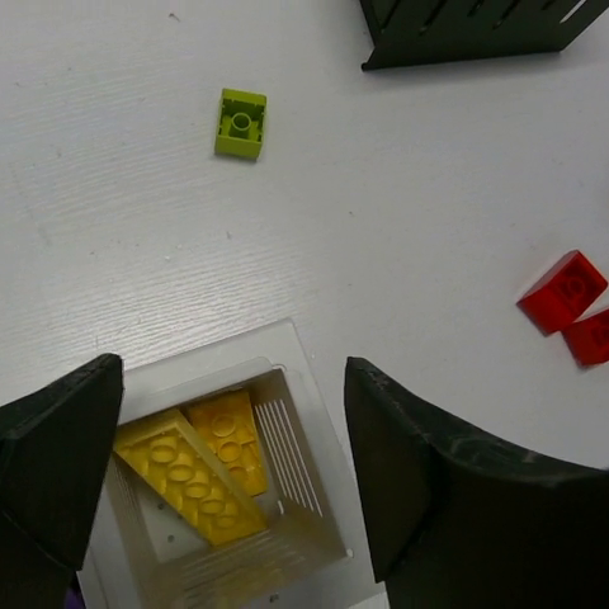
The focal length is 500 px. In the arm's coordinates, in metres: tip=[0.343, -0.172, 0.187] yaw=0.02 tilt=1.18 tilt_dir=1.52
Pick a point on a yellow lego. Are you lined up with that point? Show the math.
Yellow lego: at (161, 447)
Going straight down, the gripper lands at: (216, 383)
Gap right in the image: about -0.019 m
Gap up in the image: about -0.023 m
Image right, in the arm's axes = (cos(yaw), sin(yaw)) = (cos(0.02), sin(0.02)) = (1.000, 0.020)
Image up, in the arm's axes = (-sin(yaw), cos(yaw)) = (-0.020, 1.000)
Move = gap right * image right + gap up * image up = -0.019 * (1.000, 0.020) + (-0.023) * (-0.020, 1.000) = (-0.019, -0.023) m
Target = tip + move = (0.343, -0.172) + (-0.019, -0.023) = (0.324, -0.195) m
Distance to move = sqrt((-0.019)^2 + (-0.023)^2) = 0.030 m
Lined up (within 0.02 m)? 0.030 >= 0.02, so no
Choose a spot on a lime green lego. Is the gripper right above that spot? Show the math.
Lime green lego: at (240, 130)
Going straight down, the gripper lands at: (216, 383)
Gap right in the image: about 0.022 m
Gap up in the image: about 0.185 m
Image right, in the arm's axes = (cos(yaw), sin(yaw)) = (cos(0.02), sin(0.02)) = (1.000, 0.020)
Image up, in the arm's axes = (-sin(yaw), cos(yaw)) = (-0.020, 1.000)
Move = gap right * image right + gap up * image up = 0.022 * (1.000, 0.020) + 0.185 * (-0.020, 1.000) = (0.018, 0.185) m
Target = tip + move = (0.343, -0.172) + (0.018, 0.185) = (0.361, 0.013) m
Distance to move = sqrt(0.018^2 + 0.185^2) = 0.186 m
Lined up (within 0.02 m)? 0.186 >= 0.02, so no
